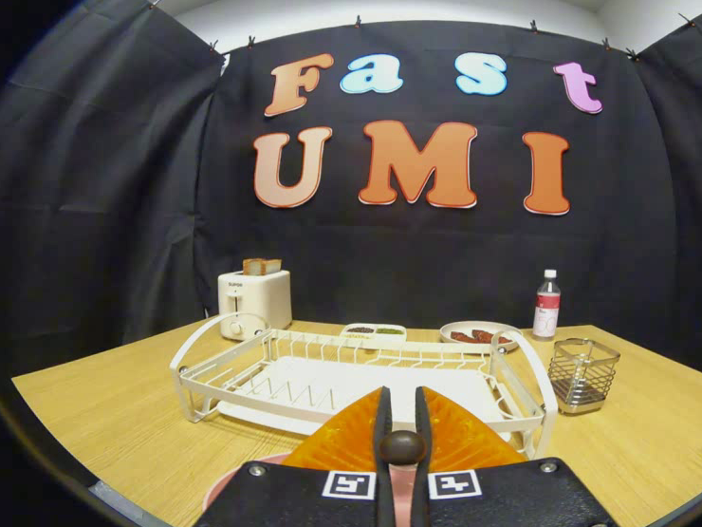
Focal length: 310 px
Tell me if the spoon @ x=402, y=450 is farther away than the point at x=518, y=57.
No
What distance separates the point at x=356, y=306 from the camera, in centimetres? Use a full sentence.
From the lens, the point at x=356, y=306 is about 89.8 cm away.
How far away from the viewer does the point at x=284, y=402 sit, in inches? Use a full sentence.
The camera sees the point at x=284, y=402 at a depth of 14.2 in.
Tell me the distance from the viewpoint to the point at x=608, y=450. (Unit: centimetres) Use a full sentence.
Relative to the camera, the point at x=608, y=450 sits at a depth of 18.0 cm.
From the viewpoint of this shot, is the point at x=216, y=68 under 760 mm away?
No
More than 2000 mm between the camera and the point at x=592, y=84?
No
